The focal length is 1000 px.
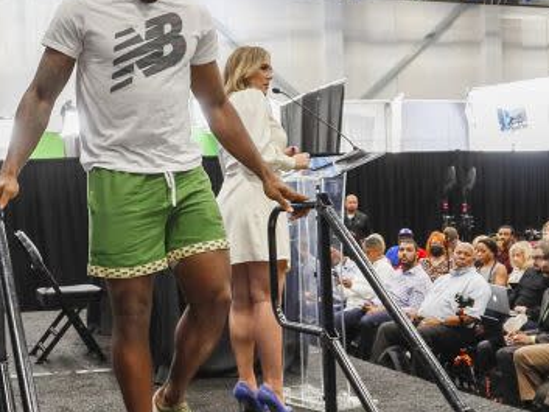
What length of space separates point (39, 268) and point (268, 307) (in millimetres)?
2550

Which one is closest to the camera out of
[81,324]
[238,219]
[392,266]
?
[238,219]

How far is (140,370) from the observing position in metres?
2.72

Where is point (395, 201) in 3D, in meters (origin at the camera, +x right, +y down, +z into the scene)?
(1.74, -0.06, 14.38)

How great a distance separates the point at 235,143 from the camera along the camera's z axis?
2.96 m

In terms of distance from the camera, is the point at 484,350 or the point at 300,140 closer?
the point at 300,140

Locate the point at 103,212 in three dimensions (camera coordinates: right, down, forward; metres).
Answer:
(-0.46, 0.02, 2.64)

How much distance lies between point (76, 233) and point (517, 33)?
9.84 meters

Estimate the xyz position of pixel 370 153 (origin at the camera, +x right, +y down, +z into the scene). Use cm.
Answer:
(35, -19, 360)

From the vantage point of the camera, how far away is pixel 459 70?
1770 cm

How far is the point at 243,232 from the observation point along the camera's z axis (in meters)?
3.67

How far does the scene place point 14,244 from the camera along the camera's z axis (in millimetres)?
11030

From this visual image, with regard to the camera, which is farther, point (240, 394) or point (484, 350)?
point (484, 350)

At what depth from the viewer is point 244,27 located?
1603cm

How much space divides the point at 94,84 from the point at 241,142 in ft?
1.72

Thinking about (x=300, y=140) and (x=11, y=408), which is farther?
(x=300, y=140)

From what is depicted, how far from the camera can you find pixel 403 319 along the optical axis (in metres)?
2.69

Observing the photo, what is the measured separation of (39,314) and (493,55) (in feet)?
38.3

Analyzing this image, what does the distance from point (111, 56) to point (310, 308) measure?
201 centimetres

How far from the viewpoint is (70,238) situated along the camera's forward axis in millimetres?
11743

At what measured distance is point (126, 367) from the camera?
2.70 meters

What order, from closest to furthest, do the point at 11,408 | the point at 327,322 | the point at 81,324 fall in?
the point at 11,408
the point at 327,322
the point at 81,324

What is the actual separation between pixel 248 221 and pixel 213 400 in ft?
3.82
